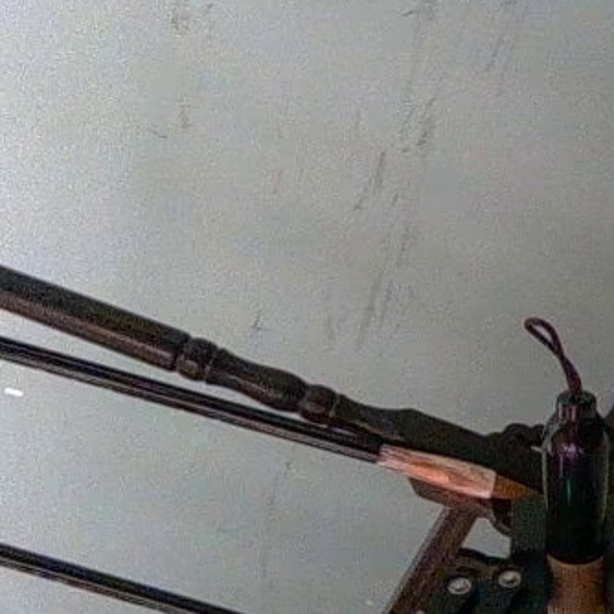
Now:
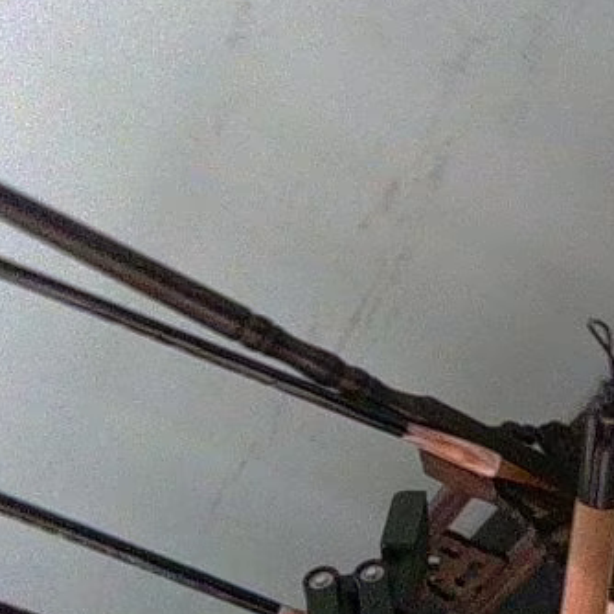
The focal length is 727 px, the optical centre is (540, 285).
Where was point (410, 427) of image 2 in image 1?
[384, 450]
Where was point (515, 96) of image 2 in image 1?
[498, 38]
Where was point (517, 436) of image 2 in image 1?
[524, 441]
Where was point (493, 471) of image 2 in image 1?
[488, 491]
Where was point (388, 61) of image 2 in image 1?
[348, 18]
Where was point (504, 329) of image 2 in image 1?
[530, 304]
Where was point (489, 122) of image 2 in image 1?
[473, 73]
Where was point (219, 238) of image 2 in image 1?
[211, 238]
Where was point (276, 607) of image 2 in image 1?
out of view
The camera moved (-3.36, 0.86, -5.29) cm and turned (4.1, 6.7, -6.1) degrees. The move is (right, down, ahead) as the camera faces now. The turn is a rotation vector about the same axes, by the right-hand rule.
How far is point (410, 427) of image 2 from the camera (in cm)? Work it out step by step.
Same point in image 1: (384, 450)
Lens distortion: small
Corrected for the turn = (384, 450) rotated by (-4.1, -6.7, 6.1) degrees = (268, 489)
Disparity in x = 268 − 410 = -142 px
Pixels from centre = 268 − 540 = -272 px
Depth = (focal length × move right − pixels from centre × move ahead) / disparity = (727 × (-3.36) − (-272) × (-5.29)) / (-142) = (-2442.72 − 1438.88) / (-142) = -3881.6 / (-142) = 27.3 cm
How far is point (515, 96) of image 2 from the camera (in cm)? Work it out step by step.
Same point in image 1: (498, 38)
Lens distortion: small
Corrected for the turn = (498, 38) rotated by (-4.1, -6.7, 6.1) degrees = (437, 85)
Disparity in x = 437 − 515 = -78 px
Pixels from centre = 437 − 540 = -103 px
Depth = (focal length × move right − pixels from centre × move ahead) / disparity = (727 × (-3.36) − (-103) × (-5.29)) / (-78) = (-2442.72 − 544.87) / (-78) = -2987.59 / (-78) = 38.3 cm
